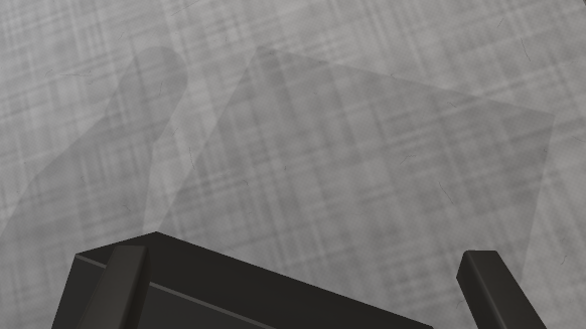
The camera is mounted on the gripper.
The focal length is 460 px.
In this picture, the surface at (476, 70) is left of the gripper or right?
Right

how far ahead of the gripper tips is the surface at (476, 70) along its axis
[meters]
About 0.103 m

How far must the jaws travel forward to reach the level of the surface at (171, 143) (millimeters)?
About 102 mm

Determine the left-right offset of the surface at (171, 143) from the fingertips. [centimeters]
5.7 cm left

